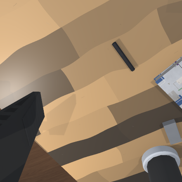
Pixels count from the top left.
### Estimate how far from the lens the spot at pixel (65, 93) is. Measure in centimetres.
36.4 centimetres

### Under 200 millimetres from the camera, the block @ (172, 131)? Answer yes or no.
no

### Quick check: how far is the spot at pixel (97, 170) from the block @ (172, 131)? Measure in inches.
8.8 inches

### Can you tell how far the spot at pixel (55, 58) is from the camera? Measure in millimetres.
327 millimetres

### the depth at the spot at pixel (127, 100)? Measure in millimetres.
363 millimetres

